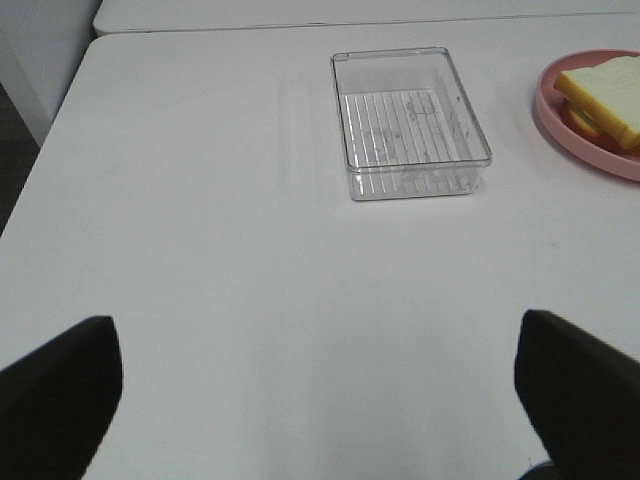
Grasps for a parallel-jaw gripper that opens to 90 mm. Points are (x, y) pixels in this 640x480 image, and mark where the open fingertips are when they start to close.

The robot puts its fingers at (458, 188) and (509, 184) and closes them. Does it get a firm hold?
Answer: No

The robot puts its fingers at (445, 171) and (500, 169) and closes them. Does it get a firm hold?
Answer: No

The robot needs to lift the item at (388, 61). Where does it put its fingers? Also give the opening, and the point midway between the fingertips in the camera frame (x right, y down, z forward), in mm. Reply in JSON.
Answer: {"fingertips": [[437, 125], [482, 122]], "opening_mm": 48, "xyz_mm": [150, -99, 522]}

